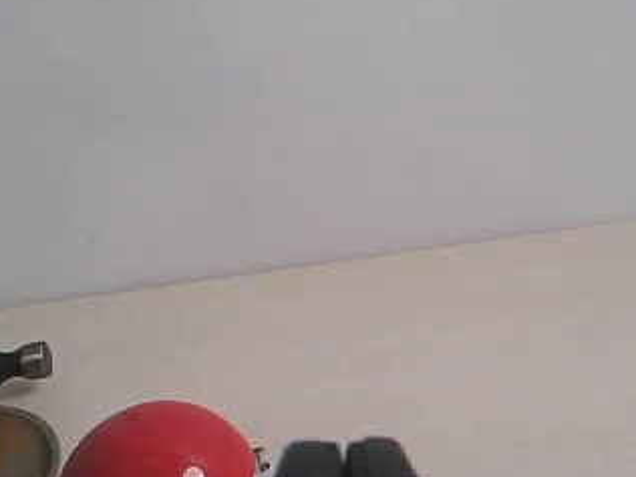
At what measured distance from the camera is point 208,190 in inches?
28.68

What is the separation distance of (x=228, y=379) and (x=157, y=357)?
0.243 ft

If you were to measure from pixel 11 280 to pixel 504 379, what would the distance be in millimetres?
437

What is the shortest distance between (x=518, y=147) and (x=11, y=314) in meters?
0.421

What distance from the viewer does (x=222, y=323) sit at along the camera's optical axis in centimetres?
69.5

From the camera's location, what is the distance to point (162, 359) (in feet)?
2.185

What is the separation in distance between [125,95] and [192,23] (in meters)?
0.076

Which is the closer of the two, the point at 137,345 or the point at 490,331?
the point at 490,331

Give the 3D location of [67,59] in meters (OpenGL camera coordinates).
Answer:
(-0.175, 0.125, -0.698)

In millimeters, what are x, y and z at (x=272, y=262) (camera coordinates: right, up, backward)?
(-34, -18, -749)

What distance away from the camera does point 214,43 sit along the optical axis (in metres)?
0.672

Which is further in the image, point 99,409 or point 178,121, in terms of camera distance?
point 178,121

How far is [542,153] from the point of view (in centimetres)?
66.9

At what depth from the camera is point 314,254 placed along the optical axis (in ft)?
2.426

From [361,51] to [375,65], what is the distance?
13 mm

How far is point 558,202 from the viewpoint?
2.249 ft

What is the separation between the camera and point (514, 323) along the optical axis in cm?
59.7

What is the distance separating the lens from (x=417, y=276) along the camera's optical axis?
688 millimetres

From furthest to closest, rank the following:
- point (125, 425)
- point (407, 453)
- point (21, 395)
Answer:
point (21, 395), point (407, 453), point (125, 425)

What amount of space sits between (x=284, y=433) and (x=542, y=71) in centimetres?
28.7

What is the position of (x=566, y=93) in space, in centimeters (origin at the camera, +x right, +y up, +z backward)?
(16.2, 9.5, -64.6)

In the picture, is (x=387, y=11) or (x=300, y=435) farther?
(x=387, y=11)

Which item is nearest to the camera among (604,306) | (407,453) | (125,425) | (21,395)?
(125,425)
